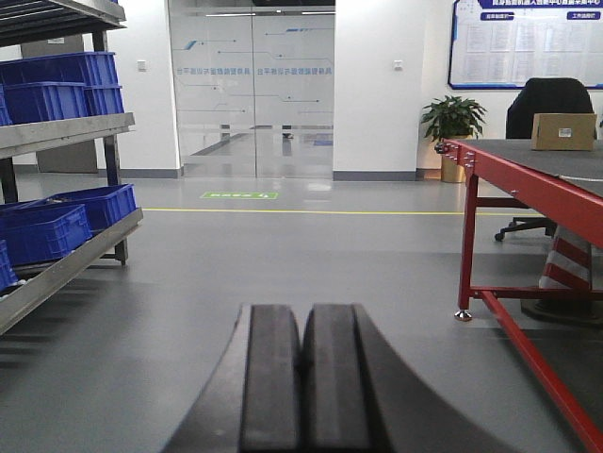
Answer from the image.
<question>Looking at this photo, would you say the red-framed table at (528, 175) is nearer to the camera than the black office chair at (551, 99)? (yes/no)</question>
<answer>Yes.</answer>
